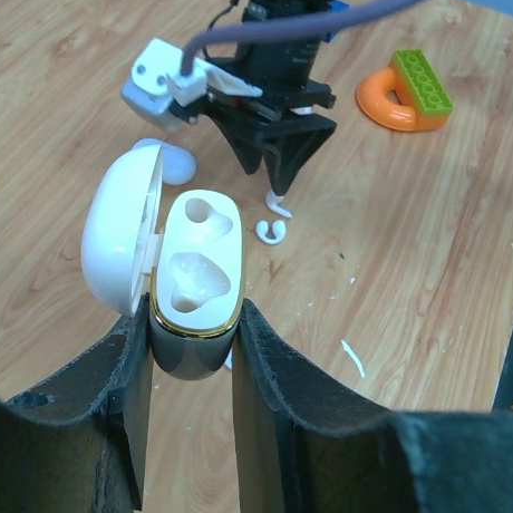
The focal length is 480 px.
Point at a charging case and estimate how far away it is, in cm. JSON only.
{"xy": [182, 261], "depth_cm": 11.8}
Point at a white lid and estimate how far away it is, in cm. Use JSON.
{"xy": [119, 244], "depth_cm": 10.5}
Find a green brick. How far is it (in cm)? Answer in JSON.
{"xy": [425, 86], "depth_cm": 51.1}
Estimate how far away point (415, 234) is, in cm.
45.6
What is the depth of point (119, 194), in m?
0.11
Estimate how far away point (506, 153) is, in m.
0.51
